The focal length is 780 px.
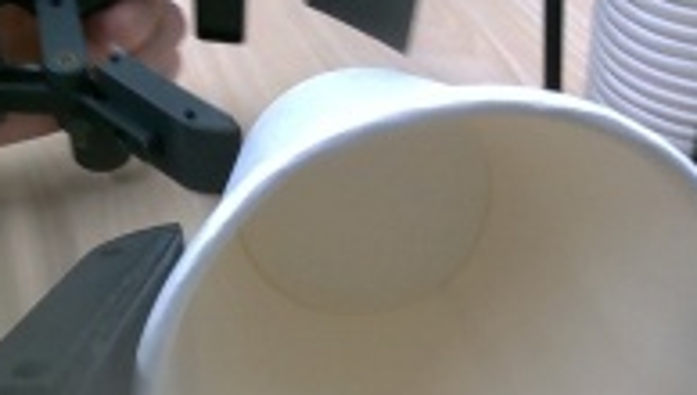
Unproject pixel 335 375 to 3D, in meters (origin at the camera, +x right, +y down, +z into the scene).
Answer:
(-0.002, 0.030, 0.128)

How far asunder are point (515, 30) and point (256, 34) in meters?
0.128

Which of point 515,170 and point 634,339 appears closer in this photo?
point 634,339

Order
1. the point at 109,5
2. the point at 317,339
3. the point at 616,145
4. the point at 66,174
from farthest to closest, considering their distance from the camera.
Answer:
1. the point at 66,174
2. the point at 109,5
3. the point at 317,339
4. the point at 616,145

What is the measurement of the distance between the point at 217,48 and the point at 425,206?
268 millimetres

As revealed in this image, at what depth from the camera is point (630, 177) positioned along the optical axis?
87 mm

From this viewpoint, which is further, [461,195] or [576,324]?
[461,195]

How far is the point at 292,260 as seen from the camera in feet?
0.497

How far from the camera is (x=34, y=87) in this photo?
191mm

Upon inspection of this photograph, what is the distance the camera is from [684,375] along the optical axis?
0.293 feet

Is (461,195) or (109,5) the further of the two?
(109,5)

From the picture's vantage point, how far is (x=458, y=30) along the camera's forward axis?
37.4 cm

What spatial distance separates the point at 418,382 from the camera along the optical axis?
0.129 meters

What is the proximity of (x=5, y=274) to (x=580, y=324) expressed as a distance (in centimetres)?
24.0

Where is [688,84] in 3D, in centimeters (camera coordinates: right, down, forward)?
(9.1, -3.0, 20.5)

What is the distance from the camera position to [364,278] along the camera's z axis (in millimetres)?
154

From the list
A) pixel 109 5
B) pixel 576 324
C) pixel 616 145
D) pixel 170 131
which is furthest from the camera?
pixel 109 5

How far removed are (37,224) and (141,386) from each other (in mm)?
258

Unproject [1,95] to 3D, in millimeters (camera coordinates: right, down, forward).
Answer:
(-82, -24, 190)

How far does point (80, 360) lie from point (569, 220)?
0.227 ft

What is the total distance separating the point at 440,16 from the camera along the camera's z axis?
0.388m

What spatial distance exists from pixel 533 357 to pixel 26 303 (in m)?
0.213

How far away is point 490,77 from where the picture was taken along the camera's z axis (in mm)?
342
